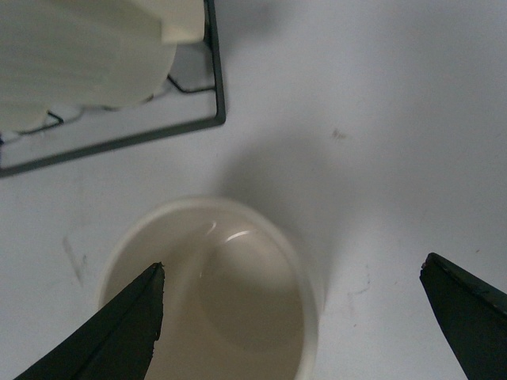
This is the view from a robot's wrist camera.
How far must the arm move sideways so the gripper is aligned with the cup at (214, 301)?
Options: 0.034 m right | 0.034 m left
0.034 m left

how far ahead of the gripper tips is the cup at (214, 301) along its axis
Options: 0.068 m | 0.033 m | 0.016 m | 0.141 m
0.068 m

